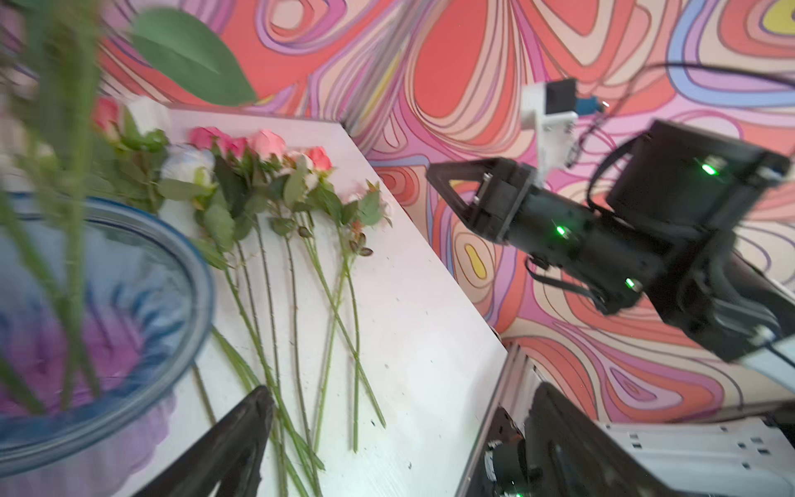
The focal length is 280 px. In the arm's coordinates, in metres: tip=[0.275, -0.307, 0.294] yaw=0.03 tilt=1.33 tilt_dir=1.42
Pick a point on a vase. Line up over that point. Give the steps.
Vase: pixel (70, 452)
Spot straight below the gripper: below the picture
Error right in the picture ≈ -0.081 m
Error up in the picture ≈ -0.011 m (measured parallel to the ground, though from here the point appears above the landing spot)
Picture right, in the arm's axes = (cos(yaw), sin(yaw)) = (cos(0.03), sin(0.03)) = (1.000, 0.030)
Picture up, in the arm's axes = (-sin(yaw), cos(yaw)) = (-0.030, 1.000)
Move = error right × picture right + error up × picture up = -0.081 × (1.000, 0.030) + (-0.011) × (-0.030, 1.000) = (-0.081, -0.013) m
New position = tip + move = (0.275, -0.307) + (-0.081, -0.013) = (0.194, -0.320) m
Length of the move = √((-0.081)² + (-0.013)²) = 0.082 m
Lined up to begin with (within 0.02 m)? 0.082 ≥ 0.02, so no
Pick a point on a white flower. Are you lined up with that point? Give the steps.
White flower: pixel (189, 166)
Spot straight below the gripper: below the picture
Error right in the picture ≈ -0.167 m
Error up in the picture ≈ 0.287 m
Picture right, in the arm's axes = (cos(yaw), sin(yaw)) = (cos(0.03), sin(0.03)) = (1.000, 0.030)
Picture up, in the arm's axes = (-sin(yaw), cos(yaw)) = (-0.030, 1.000)
Move = error right × picture right + error up × picture up = -0.167 × (1.000, 0.030) + 0.287 × (-0.030, 1.000) = (-0.176, 0.282) m
New position = tip + move = (0.275, -0.307) + (-0.176, 0.282) = (0.099, -0.025) m
Length of the move = √((-0.176)² + 0.282²) = 0.332 m
Lined up (within 0.02 m)? 0.332 ≥ 0.02, so no
